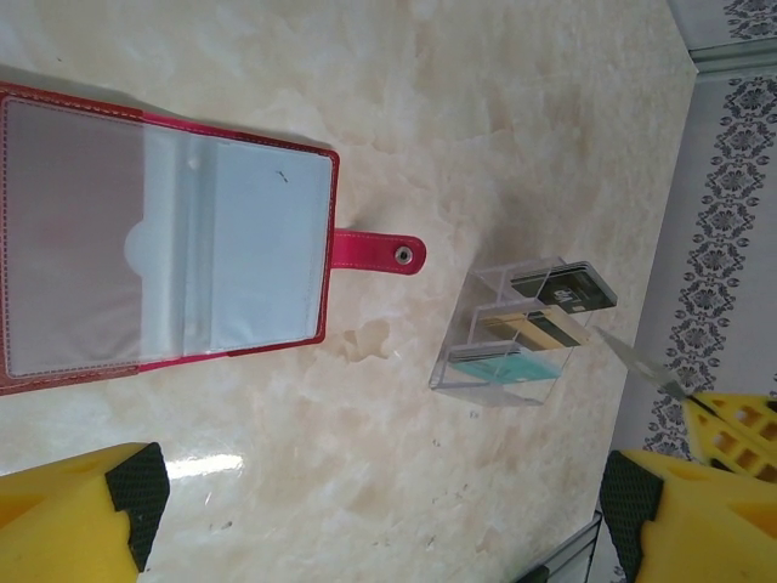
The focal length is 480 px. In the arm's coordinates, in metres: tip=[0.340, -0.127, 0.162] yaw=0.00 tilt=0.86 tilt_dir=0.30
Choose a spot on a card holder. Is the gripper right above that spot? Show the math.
Card holder: at (171, 243)
Spot straight below the gripper: (121, 328)
Gap right in the image ≈ 0.022 m
Gap up in the image ≈ 0.031 m
Image right, in the arm's axes = (cos(yaw), sin(yaw)) = (cos(0.00), sin(0.00)) = (1.000, 0.000)
Image up, in the arm's axes = (-sin(yaw), cos(yaw)) = (0.000, 1.000)
Move = gap right × image right + gap up × image up = 0.022 × (1.000, 0.000) + 0.031 × (0.000, 1.000) = (0.022, 0.031) m
Goal = tip + move = (0.340, -0.127) + (0.022, 0.031) = (0.362, -0.096) m
Length of the move = √(0.022² + 0.031²) = 0.038 m
Lined up (within 0.02 m)? 0.038 ≥ 0.02, so no
